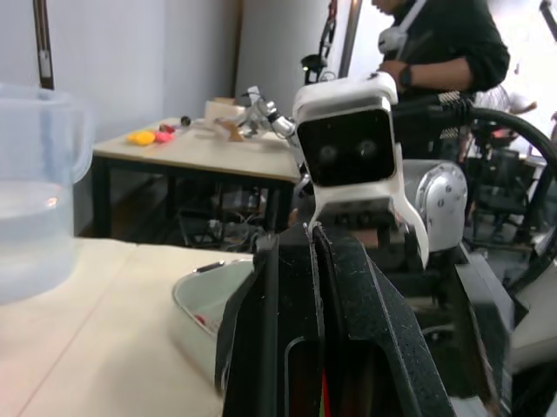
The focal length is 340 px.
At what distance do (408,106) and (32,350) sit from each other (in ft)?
1.495

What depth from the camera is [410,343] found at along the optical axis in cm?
5.9

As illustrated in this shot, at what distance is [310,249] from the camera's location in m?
0.077

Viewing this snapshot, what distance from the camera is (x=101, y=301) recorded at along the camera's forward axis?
0.479 m

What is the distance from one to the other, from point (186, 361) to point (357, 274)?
381mm

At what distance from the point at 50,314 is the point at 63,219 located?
0.463 ft

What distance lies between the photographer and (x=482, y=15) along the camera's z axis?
3.083ft

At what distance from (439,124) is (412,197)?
0.118 feet

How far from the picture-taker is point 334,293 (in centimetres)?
6.5

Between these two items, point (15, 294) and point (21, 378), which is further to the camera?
point (15, 294)

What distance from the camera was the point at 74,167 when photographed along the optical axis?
0.510 metres

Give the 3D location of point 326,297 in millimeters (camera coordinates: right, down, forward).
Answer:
(9, 17, 67)

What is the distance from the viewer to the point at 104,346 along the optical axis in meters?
0.401

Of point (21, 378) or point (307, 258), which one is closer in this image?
point (307, 258)

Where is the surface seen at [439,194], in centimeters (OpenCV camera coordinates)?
(8.1, -0.8, 17.2)

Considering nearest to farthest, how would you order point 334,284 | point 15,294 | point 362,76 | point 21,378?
point 334,284 < point 362,76 < point 21,378 < point 15,294

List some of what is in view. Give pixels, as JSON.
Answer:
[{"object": "colander", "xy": [198, 301]}]

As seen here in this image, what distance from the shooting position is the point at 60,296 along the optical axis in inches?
18.73
